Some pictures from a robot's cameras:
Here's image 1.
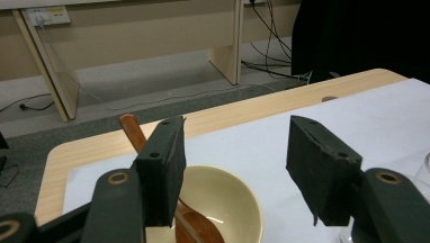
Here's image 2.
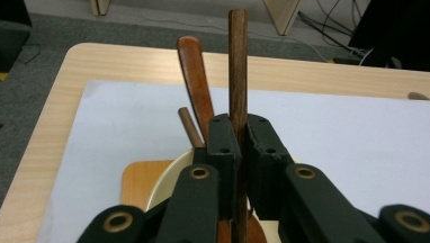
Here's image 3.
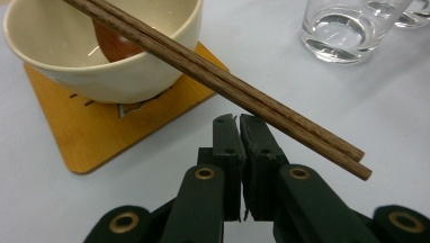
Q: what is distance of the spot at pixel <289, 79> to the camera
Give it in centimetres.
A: 19.9 cm
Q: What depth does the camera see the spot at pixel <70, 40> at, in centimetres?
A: 18.6 cm
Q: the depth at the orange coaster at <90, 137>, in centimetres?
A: 17.7 cm
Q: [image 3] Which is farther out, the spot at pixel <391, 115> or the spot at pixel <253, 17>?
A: The spot at pixel <253, 17>
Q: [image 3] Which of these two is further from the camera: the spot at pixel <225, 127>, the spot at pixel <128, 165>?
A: The spot at pixel <128, 165>
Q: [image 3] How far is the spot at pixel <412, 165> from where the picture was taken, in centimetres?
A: 15.9 cm
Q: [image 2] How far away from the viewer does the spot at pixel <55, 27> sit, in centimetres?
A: 131.6 cm
